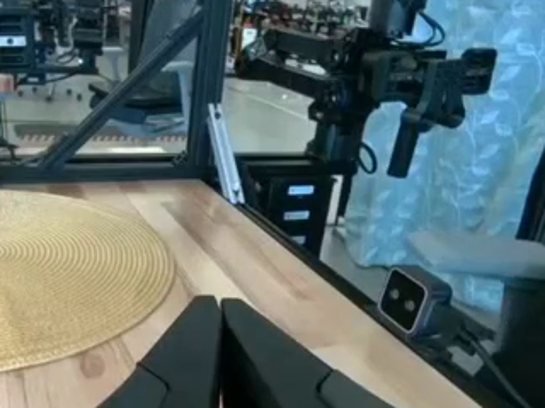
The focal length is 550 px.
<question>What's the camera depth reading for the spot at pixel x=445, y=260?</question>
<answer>roughly 56.6 centimeters</answer>
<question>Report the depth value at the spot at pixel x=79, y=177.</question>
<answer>roughly 73.4 centimeters</answer>
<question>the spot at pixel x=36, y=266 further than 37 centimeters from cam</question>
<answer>yes</answer>
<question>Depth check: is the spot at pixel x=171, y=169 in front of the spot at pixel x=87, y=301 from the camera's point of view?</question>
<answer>no</answer>
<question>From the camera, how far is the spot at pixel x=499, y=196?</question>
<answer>roughly 203.0 centimeters</answer>
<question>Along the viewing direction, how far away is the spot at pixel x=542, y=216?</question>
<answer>roughly 115.5 centimeters</answer>
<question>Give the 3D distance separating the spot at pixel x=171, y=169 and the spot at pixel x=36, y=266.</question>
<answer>roughly 33.9 centimeters</answer>
